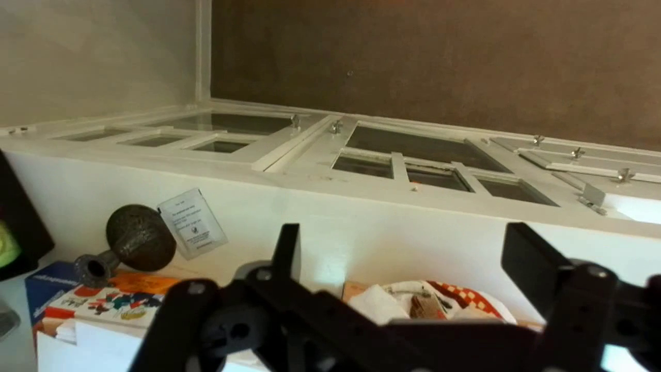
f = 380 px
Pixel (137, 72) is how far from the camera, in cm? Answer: Around 102.1 centimeters.
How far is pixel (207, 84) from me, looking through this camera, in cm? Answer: 144.2 centimeters, roughly.
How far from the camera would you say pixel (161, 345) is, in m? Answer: It's 0.086 meters away.
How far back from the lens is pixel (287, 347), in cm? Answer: Its depth is about 9.9 centimeters.
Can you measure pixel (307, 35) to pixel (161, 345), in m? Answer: Estimated: 1.445 meters.
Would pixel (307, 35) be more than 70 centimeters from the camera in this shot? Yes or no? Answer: Yes
